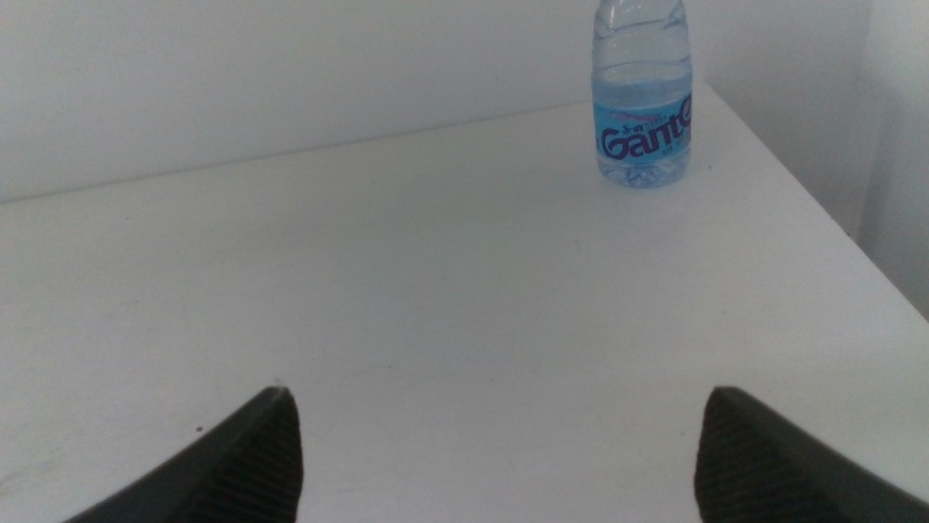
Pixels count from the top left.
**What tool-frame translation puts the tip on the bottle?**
right by 106 mm, up by 39 mm and forward by 335 mm

